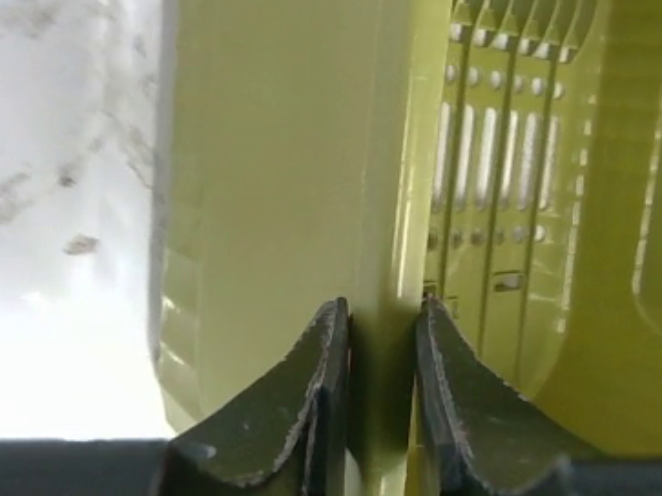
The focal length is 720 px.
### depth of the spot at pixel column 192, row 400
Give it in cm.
22.9 cm

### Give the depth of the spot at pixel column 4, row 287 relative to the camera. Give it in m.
0.251 m

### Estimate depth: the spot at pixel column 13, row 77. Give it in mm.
238 mm

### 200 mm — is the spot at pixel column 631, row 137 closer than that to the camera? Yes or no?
no

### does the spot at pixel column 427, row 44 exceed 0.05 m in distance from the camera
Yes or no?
yes

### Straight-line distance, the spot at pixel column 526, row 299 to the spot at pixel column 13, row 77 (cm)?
24.4 cm

